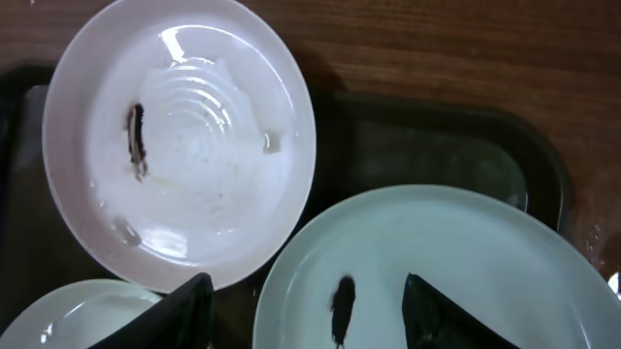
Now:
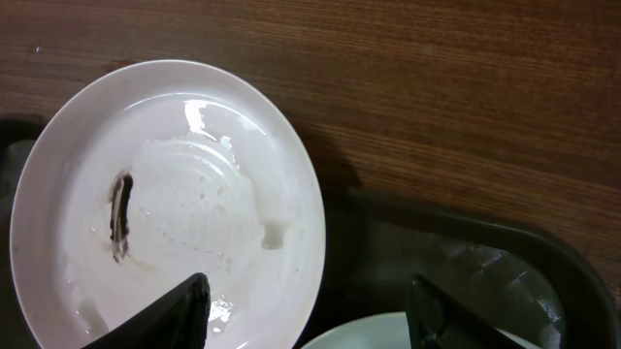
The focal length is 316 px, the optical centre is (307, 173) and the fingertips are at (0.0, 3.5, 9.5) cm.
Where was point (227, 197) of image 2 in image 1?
[228, 112]
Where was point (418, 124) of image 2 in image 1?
[396, 32]
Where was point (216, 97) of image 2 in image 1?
[208, 20]
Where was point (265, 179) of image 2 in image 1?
[260, 93]
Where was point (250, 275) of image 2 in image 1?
[255, 178]
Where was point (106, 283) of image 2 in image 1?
[133, 200]
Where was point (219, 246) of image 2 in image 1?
[226, 156]
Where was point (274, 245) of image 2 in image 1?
[273, 150]
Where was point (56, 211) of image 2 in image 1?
[80, 143]
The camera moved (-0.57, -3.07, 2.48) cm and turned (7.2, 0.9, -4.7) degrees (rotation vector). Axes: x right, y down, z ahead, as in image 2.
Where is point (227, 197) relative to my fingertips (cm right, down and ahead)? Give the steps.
In image 1: (228, 112)
Lens distortion: small
Corrected for the turn = (228, 112) rotated by (-7.2, -0.9, 4.7) degrees = (228, 146)
Parallax in y = 146 - 197 = -51 px
Pixels from centre = 146 - 173 = -27 px
Depth = (focal length · move down - pixels from centre · move ahead) / parallax = (316 · (-3.07) - (-27) · 2.48) / (-51) = (-970.12 - (-66.96)) / (-51) = -903.16 / (-51) = 17.7 cm
Right of the camera = (x - centre x) · depth / focal length = (227 - 307) · 17.7 / 316 = -4.5 cm
Down from the camera = (y - centre y) · depth / focal length = (197 - 173) · 17.7 / 316 = 1.3 cm
Offset = (right, down, depth) - fingertips = (-4.5, 1.3, 17.7) - (0.0, 3.5, 9.5) = (-4.5, -2.2, 8.2) cm
Between the fingers? no
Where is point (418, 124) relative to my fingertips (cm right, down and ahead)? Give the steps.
In image 1: (396, 32)
Lens distortion: small
Corrected for the turn = (396, 32) rotated by (-7.2, -0.9, 4.7) degrees = (396, 85)
Parallax in y = 85 - 124 = -39 px
Pixels from centre = 85 - 173 = -88 px
Depth = (focal length · move down - pixels from centre · move ahead) / parallax = (316 · (-3.07) - (-88) · 2.48) / (-39) = (-970.12 - (-218.24)) / (-39) = -751.88 / (-39) = 19.3 cm
Right of the camera = (x - centre x) · depth / focal length = (418 - 307) · 19.3 / 316 = 6.8 cm
Down from the camera = (y - centre y) · depth / focal length = (124 - 173) · 19.3 / 316 = -3.0 cm
Offset = (right, down, depth) - fingertips = (6.8, -3.0, 19.3) - (0.0, 3.5, 9.5) = (6.8, -6.5, 9.8) cm
Between the fingers? no
